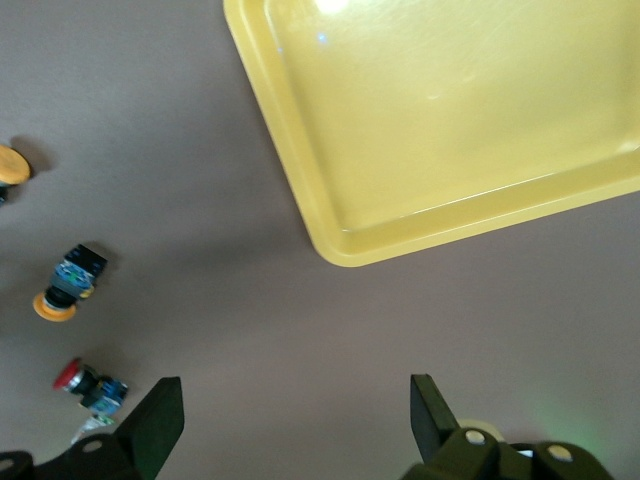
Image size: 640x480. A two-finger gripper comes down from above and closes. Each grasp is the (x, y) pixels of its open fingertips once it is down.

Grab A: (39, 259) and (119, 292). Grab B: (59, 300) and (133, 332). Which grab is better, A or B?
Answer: A

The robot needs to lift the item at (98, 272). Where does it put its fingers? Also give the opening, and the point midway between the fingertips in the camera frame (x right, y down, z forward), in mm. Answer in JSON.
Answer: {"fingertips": [[50, 264], [102, 296]], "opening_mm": 60, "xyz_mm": [-262, 42, 409]}

